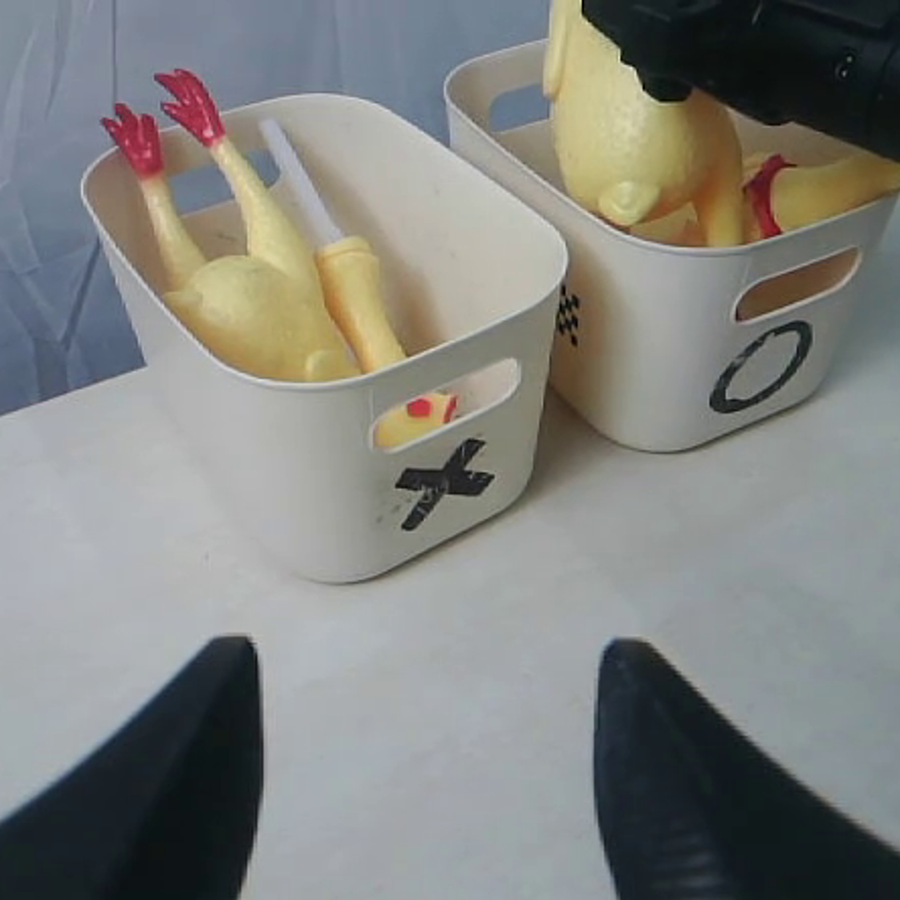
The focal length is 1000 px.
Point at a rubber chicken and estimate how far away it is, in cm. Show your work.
Pixel: (641, 157)
Edge pixels: (543, 76), (741, 221)
Span in pixels = √((741 - 543)² + (221 - 76)²) = 245 px
Real span ≈ 12.3 cm
Distance = focal length × real span / span in pixels = 1000 × 12.3 / 245 = 50.2 cm
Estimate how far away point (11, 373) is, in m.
0.802
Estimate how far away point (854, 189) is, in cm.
49.7
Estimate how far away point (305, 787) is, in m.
0.436
